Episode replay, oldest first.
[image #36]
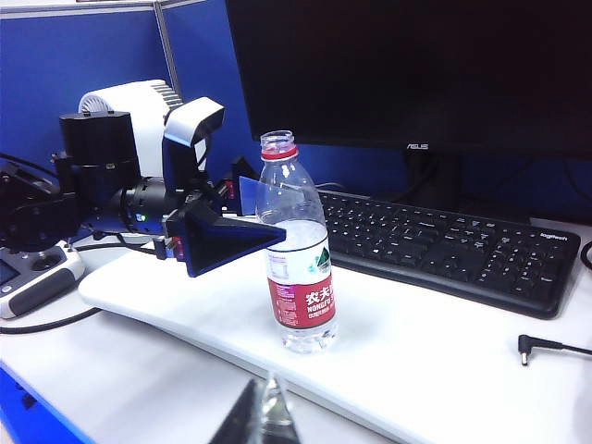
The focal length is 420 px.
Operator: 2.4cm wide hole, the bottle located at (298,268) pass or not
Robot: No.
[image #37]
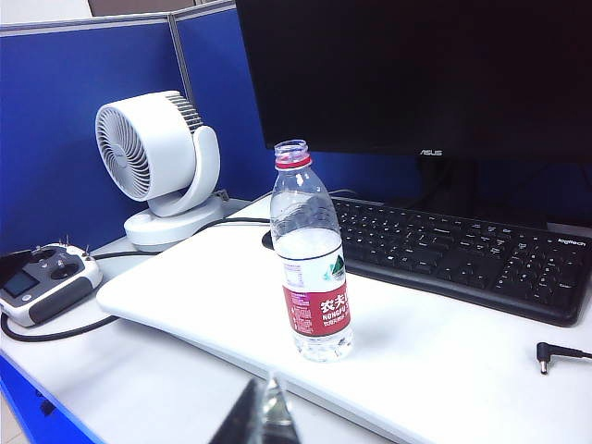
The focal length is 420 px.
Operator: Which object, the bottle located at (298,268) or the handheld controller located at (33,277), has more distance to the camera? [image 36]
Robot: handheld controller
